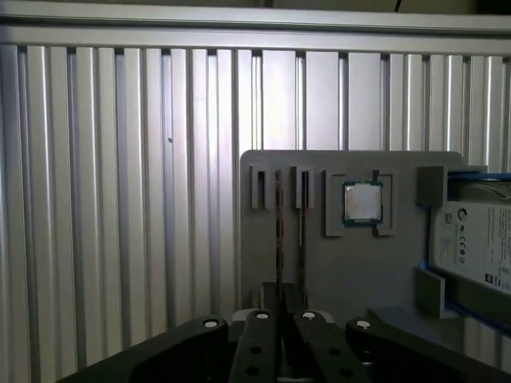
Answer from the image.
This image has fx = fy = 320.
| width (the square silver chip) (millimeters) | 33 |
